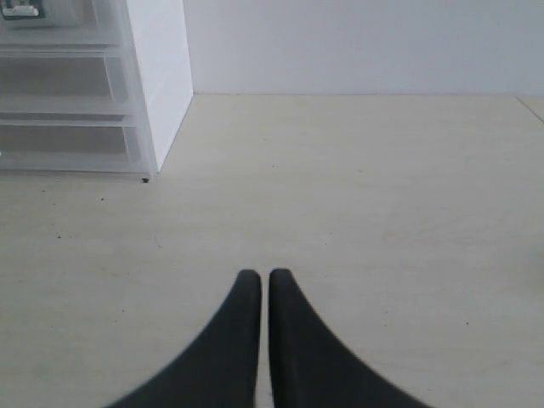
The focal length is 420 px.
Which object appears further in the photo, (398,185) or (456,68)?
(456,68)

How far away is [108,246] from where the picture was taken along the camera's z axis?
1.284 feet

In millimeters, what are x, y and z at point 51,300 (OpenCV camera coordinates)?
(-176, 91, 339)

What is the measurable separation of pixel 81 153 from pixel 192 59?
0.251m

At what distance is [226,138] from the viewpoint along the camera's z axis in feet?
1.835

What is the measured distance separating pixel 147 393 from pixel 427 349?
28.6 centimetres

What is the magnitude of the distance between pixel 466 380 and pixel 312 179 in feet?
0.833

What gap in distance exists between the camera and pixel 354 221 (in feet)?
1.373

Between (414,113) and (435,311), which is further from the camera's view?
(414,113)

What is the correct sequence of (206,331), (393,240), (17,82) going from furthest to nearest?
(17,82), (393,240), (206,331)

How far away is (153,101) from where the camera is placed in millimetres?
463

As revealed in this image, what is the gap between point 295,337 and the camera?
81 millimetres

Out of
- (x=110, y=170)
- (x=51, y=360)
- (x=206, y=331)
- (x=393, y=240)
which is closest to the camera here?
(x=206, y=331)

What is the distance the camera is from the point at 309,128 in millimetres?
584

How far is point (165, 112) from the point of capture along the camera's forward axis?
51.1 cm

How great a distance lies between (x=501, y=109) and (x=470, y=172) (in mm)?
204

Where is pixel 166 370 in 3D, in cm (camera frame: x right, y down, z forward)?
(-1.7, 3.0, 6.9)

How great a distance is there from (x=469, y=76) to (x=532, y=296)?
414 millimetres

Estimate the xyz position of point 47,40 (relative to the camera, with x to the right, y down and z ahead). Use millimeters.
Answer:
(-211, -138, 399)

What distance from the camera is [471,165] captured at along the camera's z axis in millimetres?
503

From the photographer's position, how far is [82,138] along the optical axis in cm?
46.1

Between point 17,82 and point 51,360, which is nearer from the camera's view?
point 51,360

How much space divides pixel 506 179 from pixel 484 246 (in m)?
0.129
